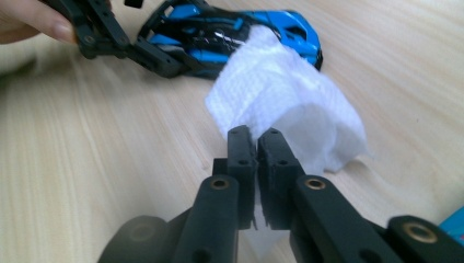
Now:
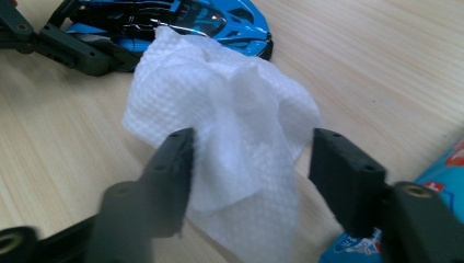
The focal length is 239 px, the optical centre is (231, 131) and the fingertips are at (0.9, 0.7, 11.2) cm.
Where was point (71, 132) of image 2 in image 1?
[147, 122]
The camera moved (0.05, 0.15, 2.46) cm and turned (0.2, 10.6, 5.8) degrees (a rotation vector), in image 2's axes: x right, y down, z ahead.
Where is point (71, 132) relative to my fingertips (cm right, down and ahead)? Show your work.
In image 1: (147, 122)
Lens distortion: small
Without the rotation = (147, 122) rotated by (-0.2, -10.6, -5.8) degrees = (93, 134)
Disparity in x = 93 - 71 = 22 px
Pixels from centre = 93 - 231 = -138 px
Depth = (focal length * move right - pixels from centre * move ahead) / disparity = (239 * 0.05 - (-138) * 2.46) / 22 = (11.95 - (-339.48)) / 22 = 351.43 / 22 = 16.0 cm
Right of the camera = (x - centre x) * depth / focal length = (71 - 231) * 16.0 / 239 = -10.7 cm
Down from the camera = (y - centre y) * depth / focal length = (132 - 131) * 16.0 / 239 = 0.1 cm
Offset = (right, down, depth) - fingertips = (-10.7, 0.1, 16.0) - (0.9, 0.7, 11.2) = (-11.6, -0.6, 4.8) cm
Between the fingers? no
